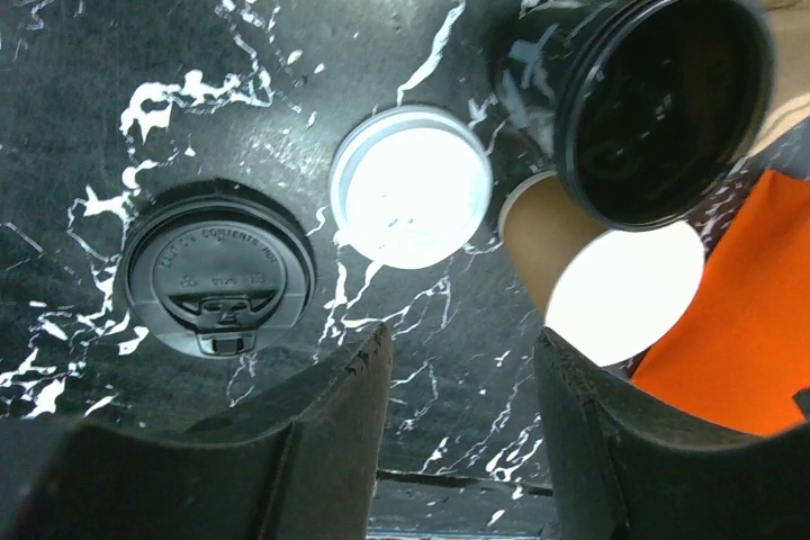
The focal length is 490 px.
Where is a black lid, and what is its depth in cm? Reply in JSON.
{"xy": [219, 267], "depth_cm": 23.7}
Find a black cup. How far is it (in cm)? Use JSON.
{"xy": [633, 79], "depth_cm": 23.4}
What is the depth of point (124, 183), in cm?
21.9
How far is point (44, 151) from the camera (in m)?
0.202
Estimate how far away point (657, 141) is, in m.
0.224
